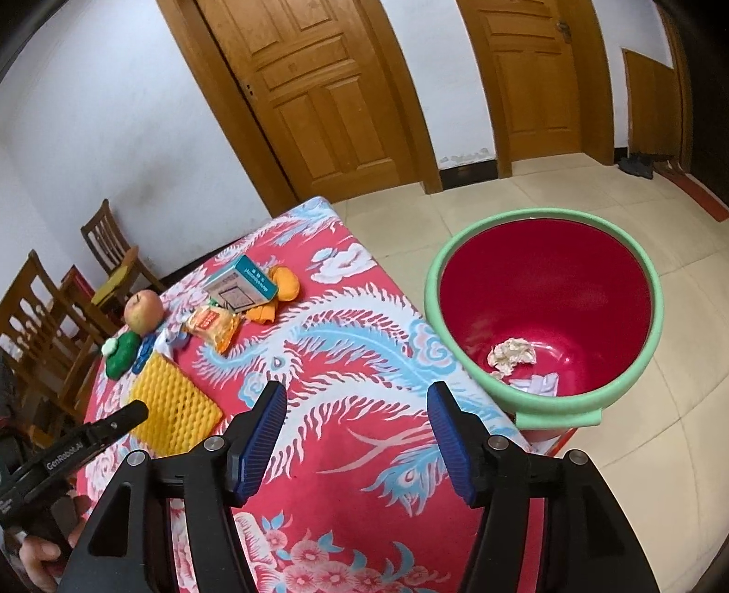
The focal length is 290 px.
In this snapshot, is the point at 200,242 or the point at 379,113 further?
the point at 200,242

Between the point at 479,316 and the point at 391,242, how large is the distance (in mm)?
959

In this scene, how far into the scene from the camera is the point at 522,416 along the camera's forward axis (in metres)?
0.180

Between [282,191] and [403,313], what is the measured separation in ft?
5.290

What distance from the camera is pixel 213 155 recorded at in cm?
127.8

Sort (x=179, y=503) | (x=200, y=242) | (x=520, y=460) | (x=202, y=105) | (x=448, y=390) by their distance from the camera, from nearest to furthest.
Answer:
1. (x=520, y=460)
2. (x=448, y=390)
3. (x=179, y=503)
4. (x=202, y=105)
5. (x=200, y=242)

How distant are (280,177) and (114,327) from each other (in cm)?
129.4

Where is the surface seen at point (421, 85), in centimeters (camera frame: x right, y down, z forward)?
(27.7, -102.5, 108.8)

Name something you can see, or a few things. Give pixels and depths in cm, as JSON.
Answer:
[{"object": "red floral tablecloth", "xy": [347, 348], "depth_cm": 21.7}]

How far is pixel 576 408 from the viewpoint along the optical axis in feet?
0.509

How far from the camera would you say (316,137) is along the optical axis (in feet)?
4.938

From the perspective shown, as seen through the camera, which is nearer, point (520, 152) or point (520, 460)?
point (520, 460)

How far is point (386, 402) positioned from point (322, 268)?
177 millimetres

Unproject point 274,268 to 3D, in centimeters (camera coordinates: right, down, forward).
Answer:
(-9.3, -2.9, 28.9)

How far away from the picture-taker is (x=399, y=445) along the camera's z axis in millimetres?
151

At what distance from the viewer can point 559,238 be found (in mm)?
291

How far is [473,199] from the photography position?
1344mm

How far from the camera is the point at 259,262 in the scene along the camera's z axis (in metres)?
0.378
